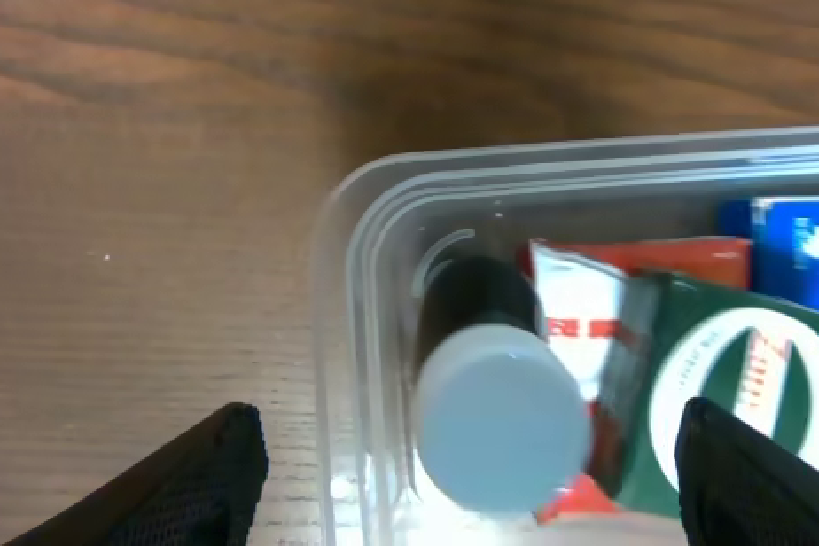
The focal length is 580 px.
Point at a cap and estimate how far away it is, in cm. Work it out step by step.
Pixel: (500, 419)
Edges: (502, 325), (502, 511)
Apparent size = 511 - 325 = 186 px
True size: about 3.2 cm
Depth = focal length * true size / apparent size = 580 * 3.2 / 186 = 10.0 cm
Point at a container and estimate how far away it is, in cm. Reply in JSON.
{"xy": [619, 190], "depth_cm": 22.0}
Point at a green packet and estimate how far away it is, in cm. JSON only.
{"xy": [722, 343], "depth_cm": 16.0}
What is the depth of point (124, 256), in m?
0.204
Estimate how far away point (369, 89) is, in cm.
21.2
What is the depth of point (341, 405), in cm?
21.0
